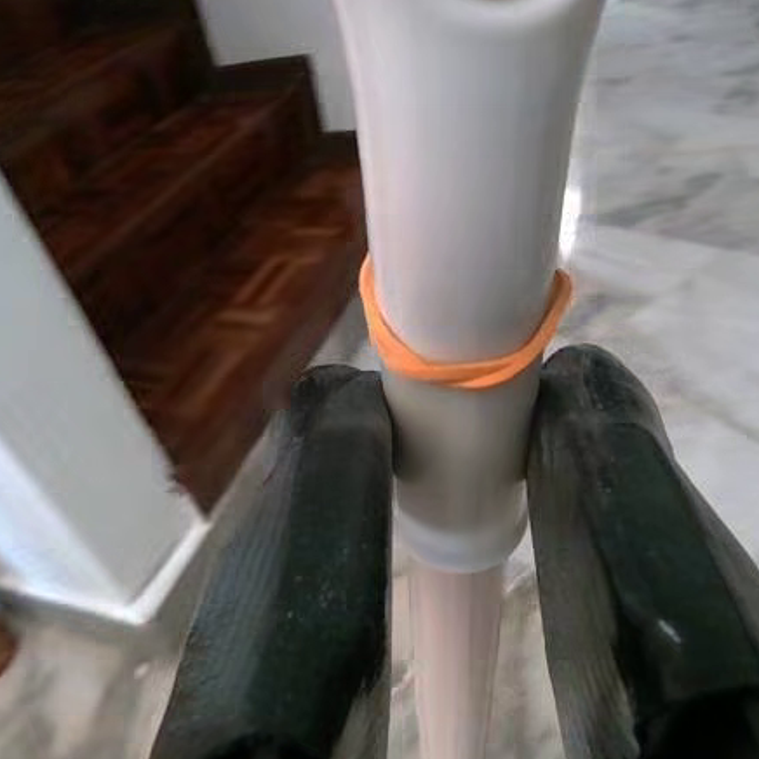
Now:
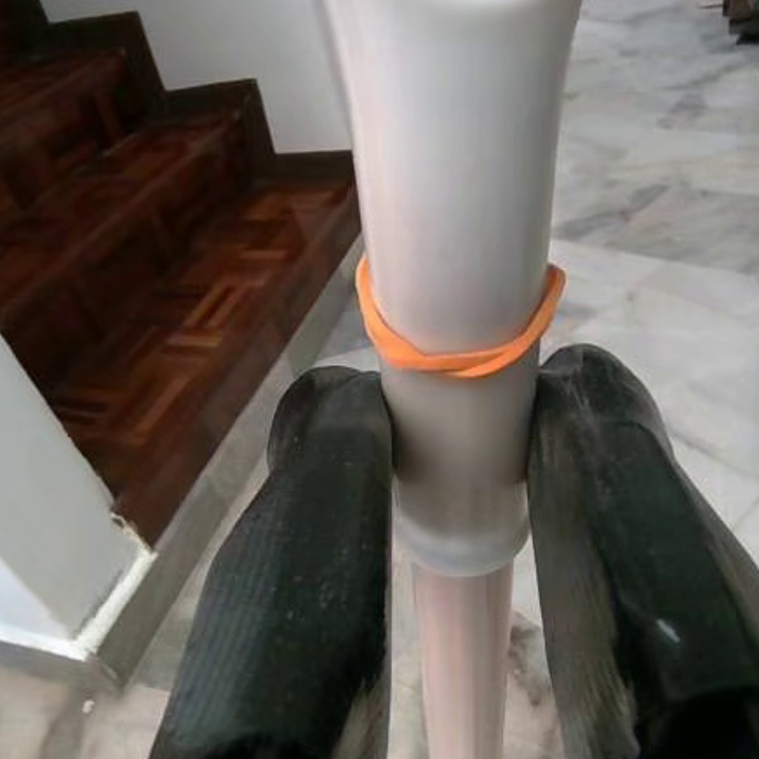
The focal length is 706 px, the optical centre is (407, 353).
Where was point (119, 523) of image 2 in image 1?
[176, 492]
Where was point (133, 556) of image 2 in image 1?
[188, 525]
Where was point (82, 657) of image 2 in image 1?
[139, 621]
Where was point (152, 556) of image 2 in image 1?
[206, 526]
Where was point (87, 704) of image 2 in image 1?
[142, 668]
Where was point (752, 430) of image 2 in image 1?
out of view
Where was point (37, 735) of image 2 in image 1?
[93, 697]
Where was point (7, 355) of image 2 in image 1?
[76, 321]
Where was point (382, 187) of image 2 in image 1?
on the gripper
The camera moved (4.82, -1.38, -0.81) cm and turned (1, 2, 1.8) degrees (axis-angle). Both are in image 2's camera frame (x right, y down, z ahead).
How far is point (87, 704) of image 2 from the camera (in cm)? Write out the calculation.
In image 1: (142, 668)
Lens distortion: small
Corrected for the turn = (142, 668) rotated by (-1, -2, -1.8) degrees = (122, 696)
Shift in x = 122 − 87 = 35 px
Pixels from centre = 122 − 407 = -285 px
Depth = (focal length × move right − pixels from centre × move ahead) / shift = (706 × 4.82 − (-285) × (-0.81)) / 35 = (3402.92 − 230.85) / 35 = 3172.07 / 35 = 90.6 cm
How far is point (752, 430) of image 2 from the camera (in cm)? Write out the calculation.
In image 1: out of view, so can't triangulate
Depth ≈ 106.8 cm
